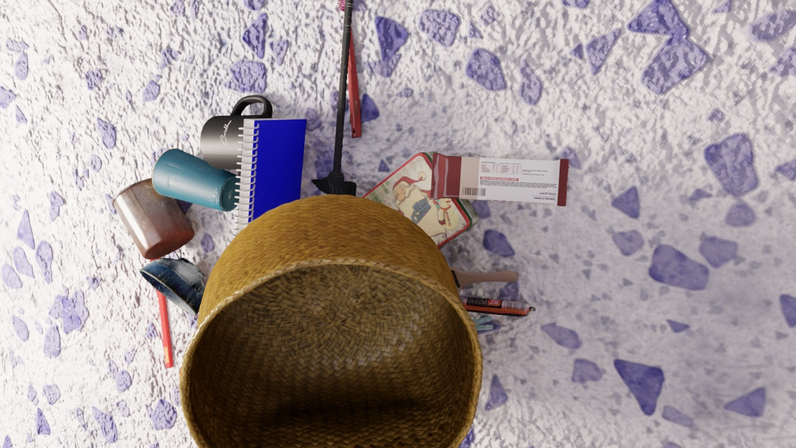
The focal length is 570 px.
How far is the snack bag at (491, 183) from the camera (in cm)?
67.1
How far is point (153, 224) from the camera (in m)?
0.888
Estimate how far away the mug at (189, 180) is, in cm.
87.9
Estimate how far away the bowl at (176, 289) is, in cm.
92.6
